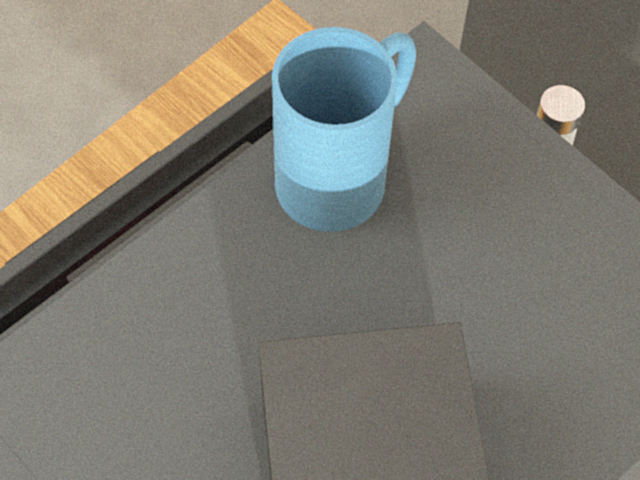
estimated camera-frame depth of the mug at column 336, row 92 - 733 mm
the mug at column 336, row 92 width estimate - 63 mm
